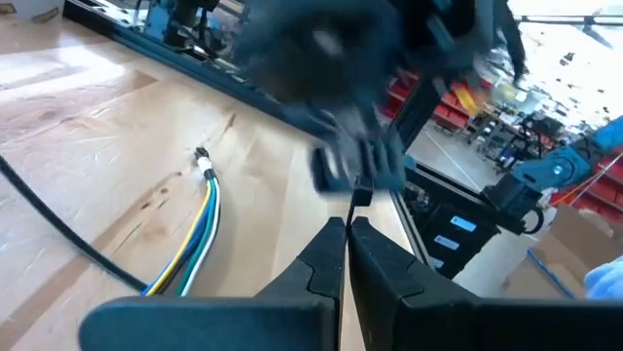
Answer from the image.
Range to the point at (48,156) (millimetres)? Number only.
197
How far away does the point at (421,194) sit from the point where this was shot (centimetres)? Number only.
50.8
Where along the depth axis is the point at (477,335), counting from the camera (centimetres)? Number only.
3.6
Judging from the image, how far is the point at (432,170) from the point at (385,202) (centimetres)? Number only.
19.1
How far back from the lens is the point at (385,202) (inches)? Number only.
15.4
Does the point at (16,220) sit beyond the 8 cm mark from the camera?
yes
